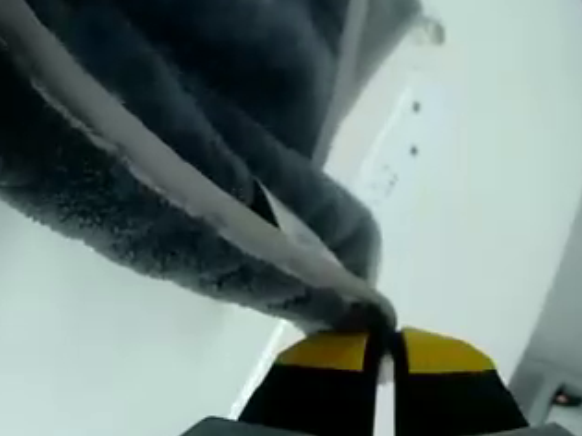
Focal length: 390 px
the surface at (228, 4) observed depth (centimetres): 15.2
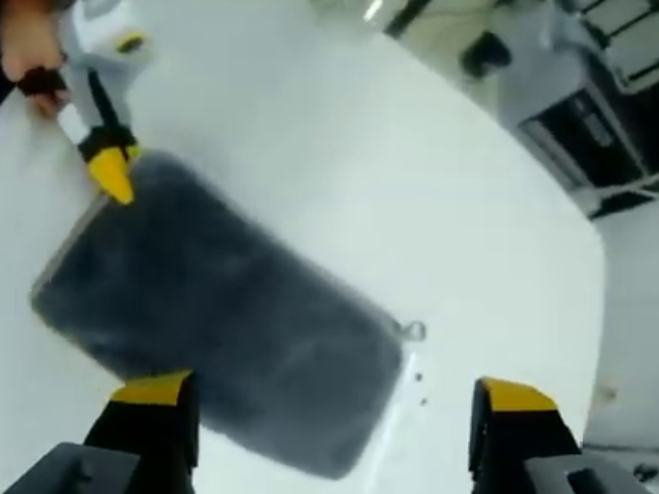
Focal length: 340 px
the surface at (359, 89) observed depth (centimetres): 43.3
